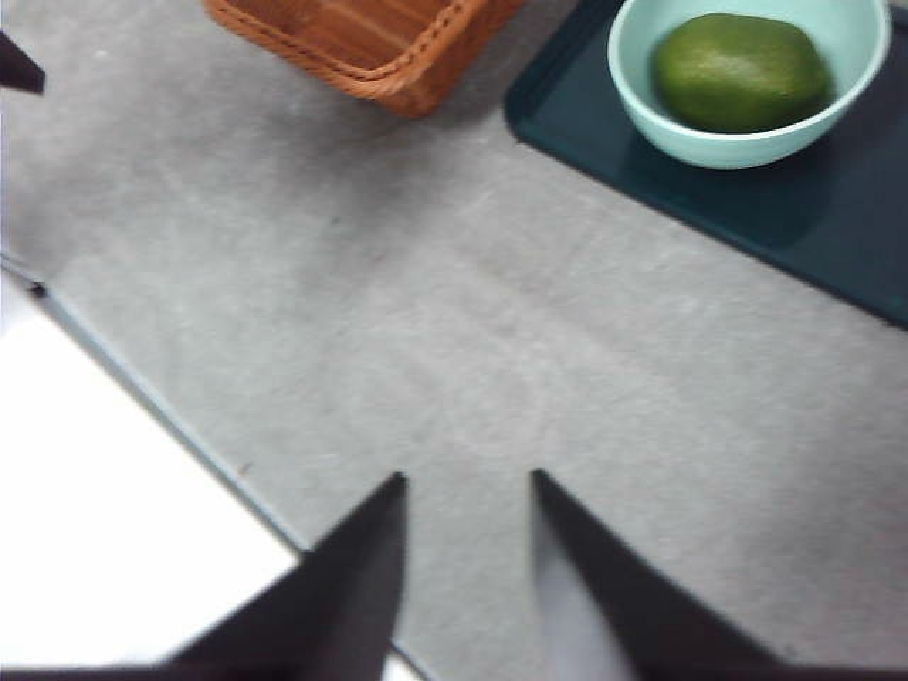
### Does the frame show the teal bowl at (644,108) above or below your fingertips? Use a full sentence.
The teal bowl at (644,108) appears above the fingertips in the frame.

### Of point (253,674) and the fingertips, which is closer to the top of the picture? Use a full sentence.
The fingertips are closer to the top edge than point (253,674).

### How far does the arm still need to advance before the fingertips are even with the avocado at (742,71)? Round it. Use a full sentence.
Along the tool axis, the avocado at (742,71) sits beyond the tool tip by 22 centimetres.

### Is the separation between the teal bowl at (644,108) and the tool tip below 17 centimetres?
No

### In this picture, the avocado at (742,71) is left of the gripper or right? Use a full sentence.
With the gripper as reference, the avocado at (742,71) sits to the right.

